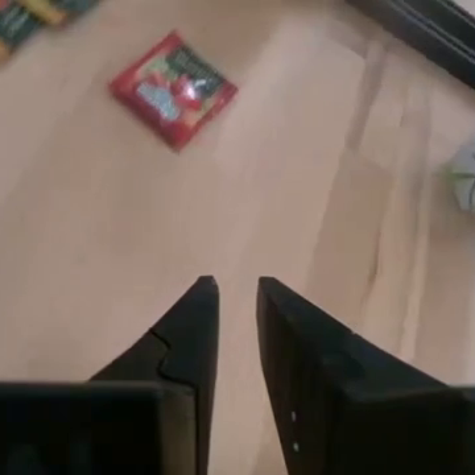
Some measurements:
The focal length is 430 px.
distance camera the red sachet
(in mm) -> 302 mm
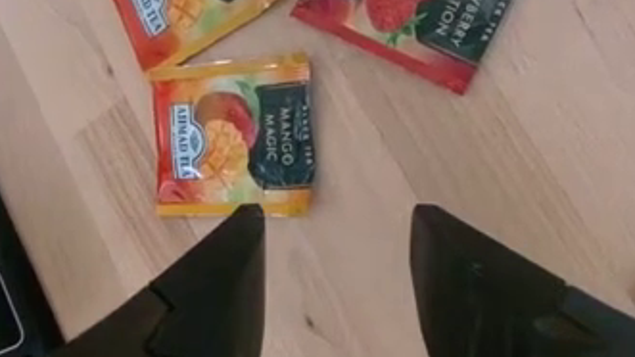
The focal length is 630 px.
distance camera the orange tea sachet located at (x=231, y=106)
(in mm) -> 262 mm
